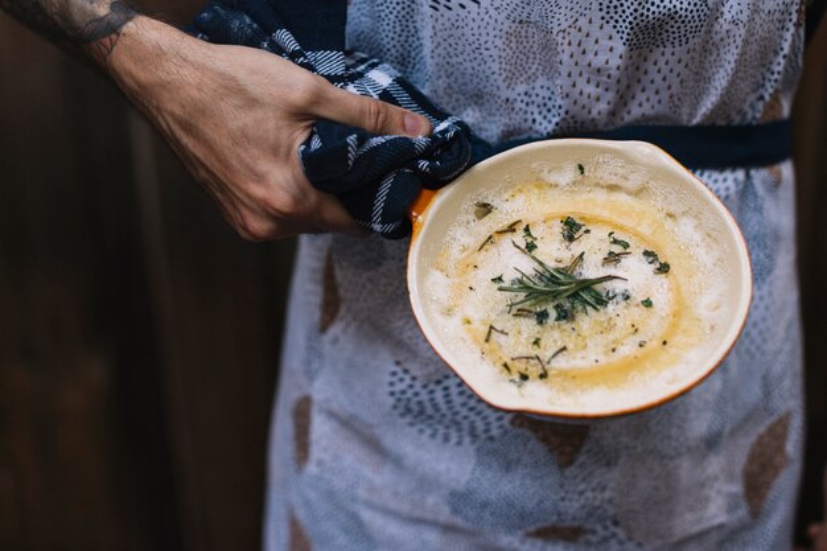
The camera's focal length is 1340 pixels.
The width across the white ceramic pan at (526,171) works out to 0.181 meters.
From one end to the other, the rosemary sprig at (555,286) is roughly 0.066 meters.
